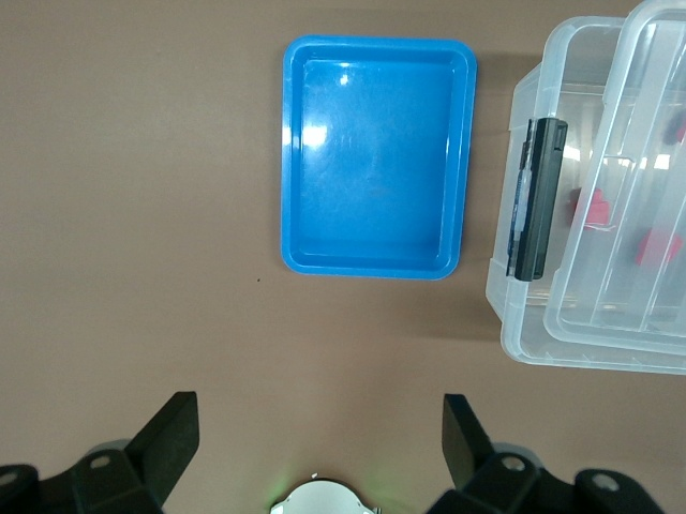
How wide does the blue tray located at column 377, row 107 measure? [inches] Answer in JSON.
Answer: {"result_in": 10.3}
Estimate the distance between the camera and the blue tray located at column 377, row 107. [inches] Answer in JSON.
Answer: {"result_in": 23.6}
